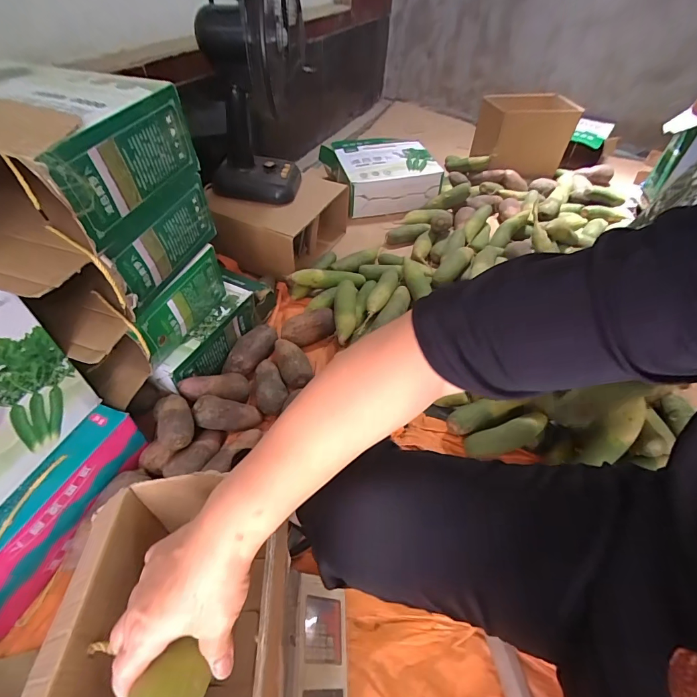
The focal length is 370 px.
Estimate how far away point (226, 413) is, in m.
0.742
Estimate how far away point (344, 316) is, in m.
0.936
